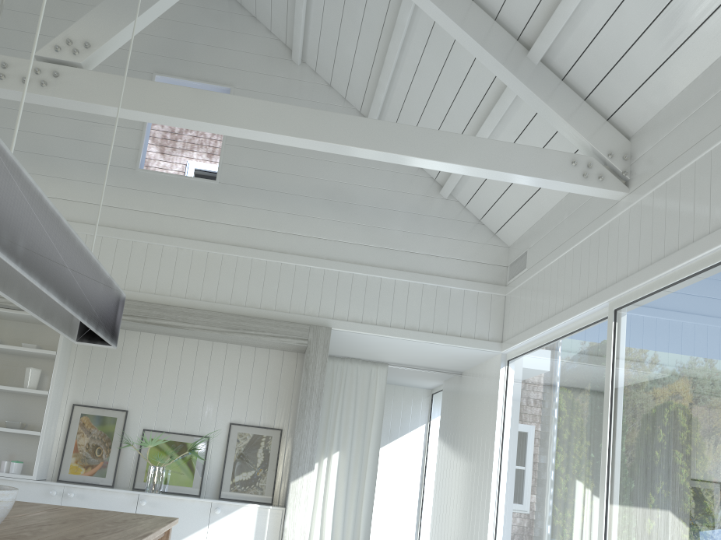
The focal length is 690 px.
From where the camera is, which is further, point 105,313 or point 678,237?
point 678,237

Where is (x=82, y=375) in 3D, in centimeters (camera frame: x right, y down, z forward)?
(-257, 97, 626)

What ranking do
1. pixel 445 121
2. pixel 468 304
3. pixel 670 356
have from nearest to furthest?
pixel 670 356 < pixel 445 121 < pixel 468 304

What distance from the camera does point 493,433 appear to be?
6346 millimetres

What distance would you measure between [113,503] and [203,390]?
1.27 m

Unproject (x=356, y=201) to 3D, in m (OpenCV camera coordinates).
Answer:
(-0.03, -0.65, 6.72)

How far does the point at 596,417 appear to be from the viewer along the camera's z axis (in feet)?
14.9

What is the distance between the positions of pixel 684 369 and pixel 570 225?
1992 millimetres

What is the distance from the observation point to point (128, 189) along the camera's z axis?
6.45 m

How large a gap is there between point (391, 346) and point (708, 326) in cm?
367

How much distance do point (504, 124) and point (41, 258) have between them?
4.03 metres

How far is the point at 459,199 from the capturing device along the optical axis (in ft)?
22.4

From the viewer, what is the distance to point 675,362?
12.1 ft

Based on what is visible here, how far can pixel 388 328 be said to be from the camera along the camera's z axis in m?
6.40

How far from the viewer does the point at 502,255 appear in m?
6.78

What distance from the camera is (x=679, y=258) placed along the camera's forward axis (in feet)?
12.4

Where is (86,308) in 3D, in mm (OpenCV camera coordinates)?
(-1125, 159, 2806)

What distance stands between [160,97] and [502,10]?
88.6 inches

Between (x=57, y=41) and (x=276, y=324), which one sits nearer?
(x=57, y=41)

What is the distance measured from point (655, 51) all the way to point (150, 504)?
5.06m

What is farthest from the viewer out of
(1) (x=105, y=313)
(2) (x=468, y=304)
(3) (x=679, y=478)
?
(2) (x=468, y=304)

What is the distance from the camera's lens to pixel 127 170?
650cm

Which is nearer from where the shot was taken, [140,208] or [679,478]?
[679,478]
